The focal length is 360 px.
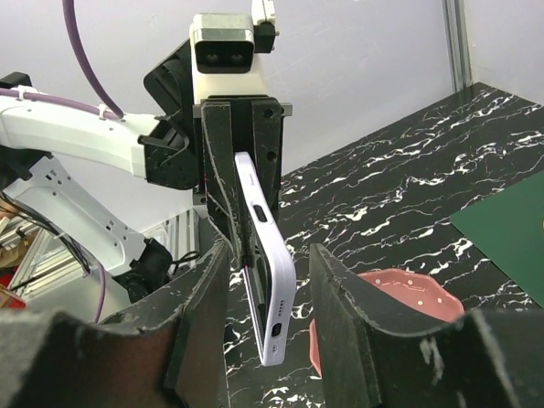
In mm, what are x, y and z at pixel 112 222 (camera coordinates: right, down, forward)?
(-238, 28, 535)

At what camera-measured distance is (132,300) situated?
58.0 centimetres

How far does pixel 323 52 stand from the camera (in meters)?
0.764

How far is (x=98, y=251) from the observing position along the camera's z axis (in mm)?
525

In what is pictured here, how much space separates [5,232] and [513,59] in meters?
1.593

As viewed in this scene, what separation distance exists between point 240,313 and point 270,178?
0.379m

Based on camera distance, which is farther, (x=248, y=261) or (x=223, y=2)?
(x=223, y=2)

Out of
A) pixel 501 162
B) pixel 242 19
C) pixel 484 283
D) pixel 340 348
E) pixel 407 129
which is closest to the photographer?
pixel 340 348

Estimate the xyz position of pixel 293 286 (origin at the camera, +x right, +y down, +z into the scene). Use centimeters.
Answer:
(1.0, 3.8, 16.7)

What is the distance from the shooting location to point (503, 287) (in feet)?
1.467

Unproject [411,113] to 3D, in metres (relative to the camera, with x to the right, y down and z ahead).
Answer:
(0.330, -0.212, 0.838)

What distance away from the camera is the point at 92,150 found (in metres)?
0.404

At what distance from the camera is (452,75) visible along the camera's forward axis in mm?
847

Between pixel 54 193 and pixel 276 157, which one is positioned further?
pixel 54 193

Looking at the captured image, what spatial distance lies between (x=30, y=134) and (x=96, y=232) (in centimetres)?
16.5

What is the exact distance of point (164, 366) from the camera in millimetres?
61

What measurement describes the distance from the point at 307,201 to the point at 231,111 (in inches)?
19.08

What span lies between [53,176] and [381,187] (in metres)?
0.542

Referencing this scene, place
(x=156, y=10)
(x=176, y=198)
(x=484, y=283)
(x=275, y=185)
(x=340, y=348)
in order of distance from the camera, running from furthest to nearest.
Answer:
(x=176, y=198)
(x=156, y=10)
(x=484, y=283)
(x=275, y=185)
(x=340, y=348)

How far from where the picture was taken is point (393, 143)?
30.55 inches

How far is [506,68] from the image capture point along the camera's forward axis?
719 millimetres

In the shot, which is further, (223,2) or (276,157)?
(223,2)

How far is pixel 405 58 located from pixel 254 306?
2.506ft
